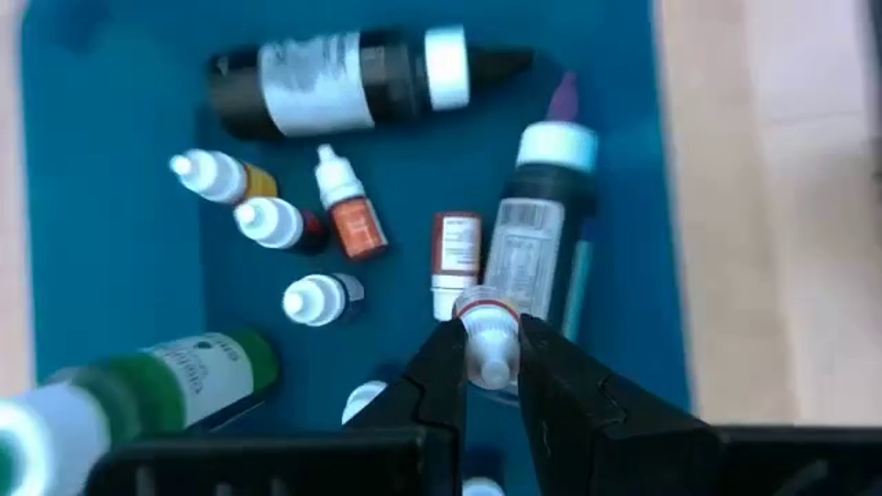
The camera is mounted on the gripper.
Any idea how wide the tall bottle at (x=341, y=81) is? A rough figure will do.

Somewhere near 3 cm.

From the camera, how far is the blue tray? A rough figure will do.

I'd say 19 cm.

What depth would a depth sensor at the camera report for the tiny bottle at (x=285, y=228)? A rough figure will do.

Roughly 16 cm.

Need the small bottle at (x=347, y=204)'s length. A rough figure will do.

5 cm, roughly.

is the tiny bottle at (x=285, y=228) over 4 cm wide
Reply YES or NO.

NO

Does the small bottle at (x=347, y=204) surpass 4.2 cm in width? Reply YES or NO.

NO

